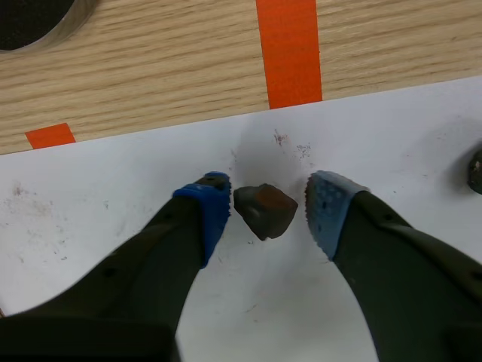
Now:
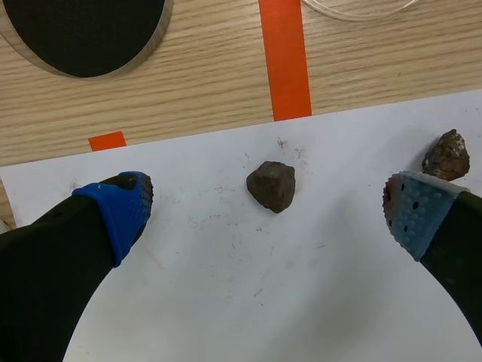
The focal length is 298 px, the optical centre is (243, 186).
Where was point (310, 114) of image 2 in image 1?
[320, 99]
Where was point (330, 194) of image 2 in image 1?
hidden
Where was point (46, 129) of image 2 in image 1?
out of view
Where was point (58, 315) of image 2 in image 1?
on the gripper
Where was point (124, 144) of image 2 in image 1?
[73, 140]
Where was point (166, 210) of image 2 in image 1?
[135, 220]
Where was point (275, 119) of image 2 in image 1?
[271, 106]
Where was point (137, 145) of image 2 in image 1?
[89, 142]
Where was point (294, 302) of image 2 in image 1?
[293, 319]
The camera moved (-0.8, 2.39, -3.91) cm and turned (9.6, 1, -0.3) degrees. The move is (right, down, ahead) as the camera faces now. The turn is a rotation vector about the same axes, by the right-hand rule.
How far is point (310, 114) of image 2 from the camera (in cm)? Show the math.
Same point in image 1: (320, 99)
Lens distortion: small
Corrected for the turn = (320, 99) rotated by (-9.6, -1, 0.3) degrees = (312, 152)
Disparity in y = 152 - 114 = 38 px
Pixels from centre = 152 - 186 = -34 px
Depth = (focal length * move down - pixels from centre * move ahead) / disparity = (298 * 2.39 - (-34) * (-3.91)) / 38 = (712.22 - 132.94) / 38 = 579.28 / 38 = 15.2 cm
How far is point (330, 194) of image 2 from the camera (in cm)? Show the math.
Same point in image 1: hidden, so can't triangulate
Estimated depth ≈ 16.4 cm
